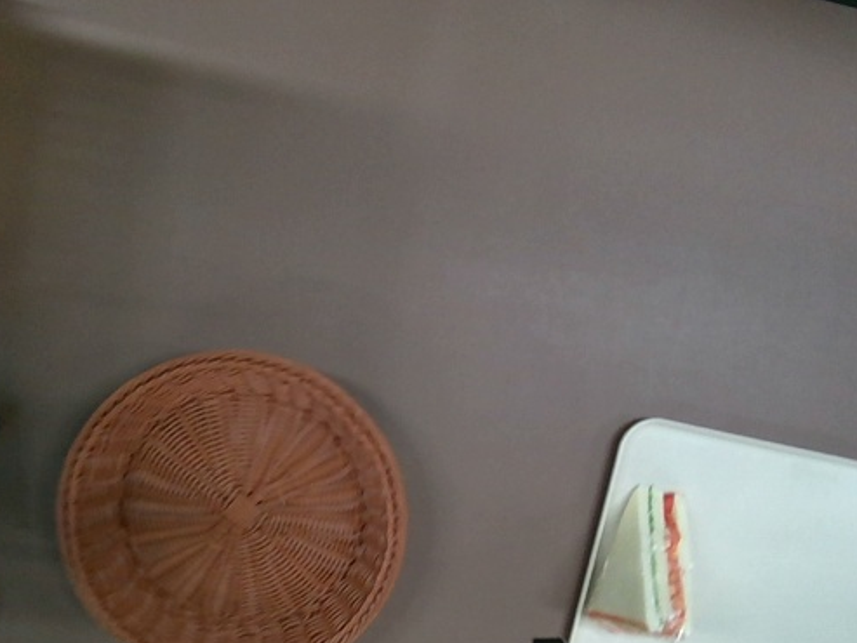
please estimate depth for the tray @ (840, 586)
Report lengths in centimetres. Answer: ~67.7 cm
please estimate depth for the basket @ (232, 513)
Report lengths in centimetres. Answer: ~61.4 cm
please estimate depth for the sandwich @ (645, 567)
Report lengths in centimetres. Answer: ~62.6 cm
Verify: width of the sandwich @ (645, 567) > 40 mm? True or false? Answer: true
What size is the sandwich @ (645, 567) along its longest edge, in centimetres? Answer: ~13.5 cm
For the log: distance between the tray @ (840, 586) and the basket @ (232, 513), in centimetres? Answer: ~60.4 cm
